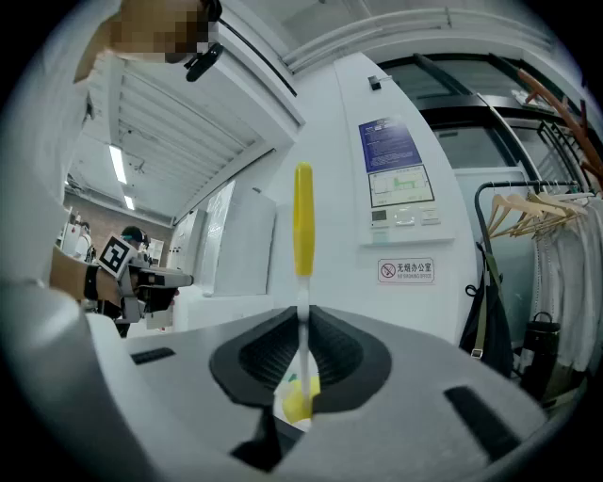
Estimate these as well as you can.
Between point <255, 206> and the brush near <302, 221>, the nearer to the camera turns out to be the brush near <302, 221>.
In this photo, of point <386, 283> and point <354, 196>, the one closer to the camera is point <386, 283>.
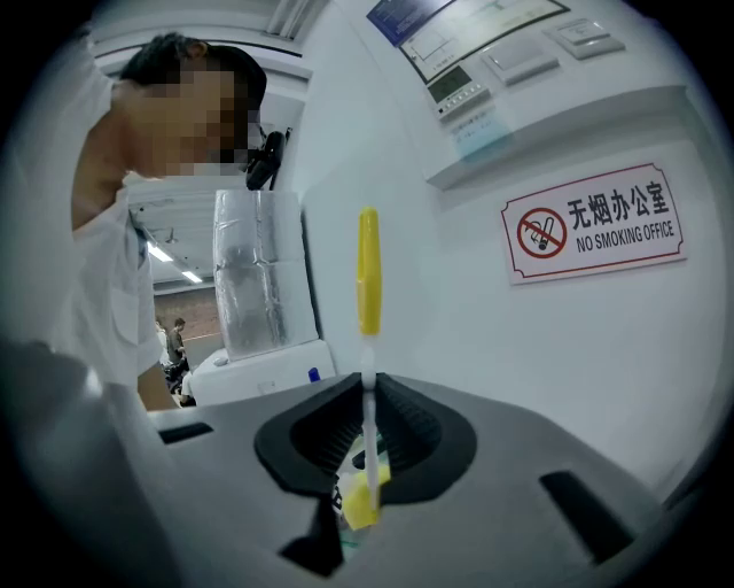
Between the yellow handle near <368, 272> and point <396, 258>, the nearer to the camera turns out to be the yellow handle near <368, 272>.
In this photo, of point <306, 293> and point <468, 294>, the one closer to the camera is point <468, 294>.
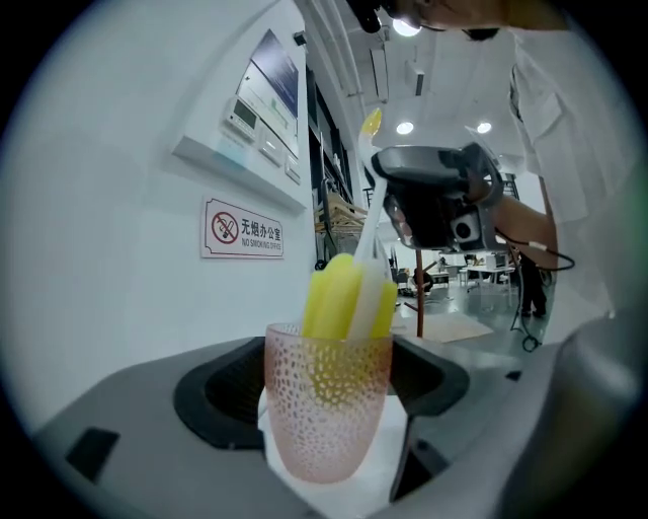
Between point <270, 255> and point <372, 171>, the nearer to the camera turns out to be point <372, 171>.
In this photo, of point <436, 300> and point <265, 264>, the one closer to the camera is point <265, 264>.
